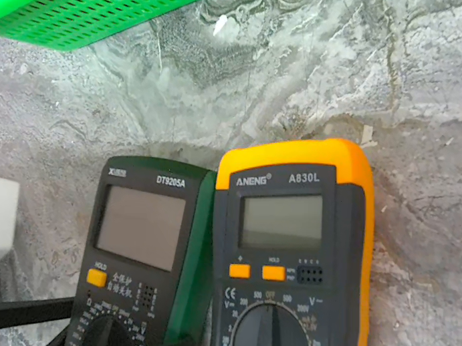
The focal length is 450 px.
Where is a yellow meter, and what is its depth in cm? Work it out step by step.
Location: (287, 326)
Edge pixels: (211, 338), (367, 342)
Size in the image = √((367 - 211)² + (342 - 338)²) = 156 px
Actual size ≈ 6.6 cm
Depth = focal length × actual size / size in the image = 450 × 6.6 / 156 = 19.0 cm
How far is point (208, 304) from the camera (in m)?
0.227
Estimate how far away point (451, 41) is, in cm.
20.0
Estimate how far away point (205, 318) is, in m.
0.226
